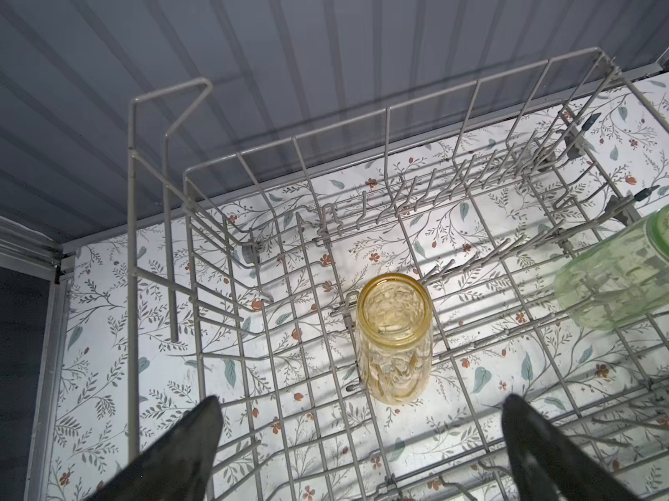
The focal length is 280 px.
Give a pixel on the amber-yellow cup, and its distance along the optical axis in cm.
(394,342), 20.5 cm
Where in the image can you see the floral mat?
(102,347)
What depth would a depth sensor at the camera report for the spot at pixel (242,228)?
47.4 cm.
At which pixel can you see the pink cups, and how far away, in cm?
Not in view.
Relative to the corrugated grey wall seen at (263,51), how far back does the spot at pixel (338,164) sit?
14.4 cm.
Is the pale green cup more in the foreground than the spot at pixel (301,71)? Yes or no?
Yes.
